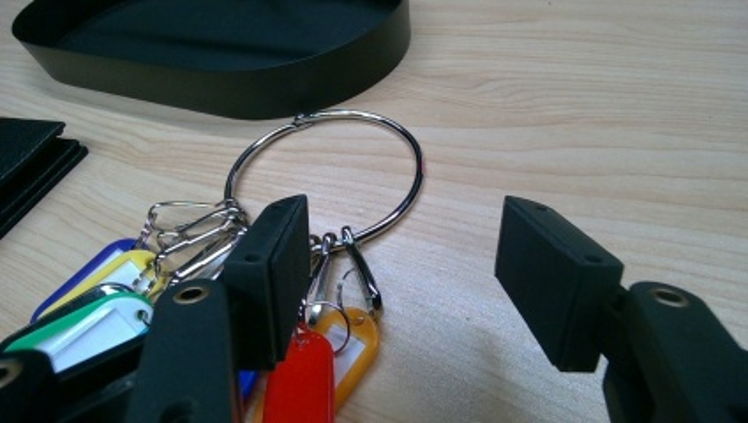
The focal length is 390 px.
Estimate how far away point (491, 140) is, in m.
0.18
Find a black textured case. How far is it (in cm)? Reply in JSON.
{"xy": [39, 155], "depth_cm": 20.0}
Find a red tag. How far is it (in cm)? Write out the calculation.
Location: (300, 392)
Opposite edges: (269, 377), (332, 377)
Size in pixels = 332 − 269 = 63 px
True size ≈ 1.8 cm
Depth = focal length × true size ÷ size in pixels = 390 × 1.8 ÷ 63 = 11.1 cm
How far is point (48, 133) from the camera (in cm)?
19.9
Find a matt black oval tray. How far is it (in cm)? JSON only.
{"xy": [242, 59], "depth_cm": 25.1}
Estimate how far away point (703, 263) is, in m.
0.13
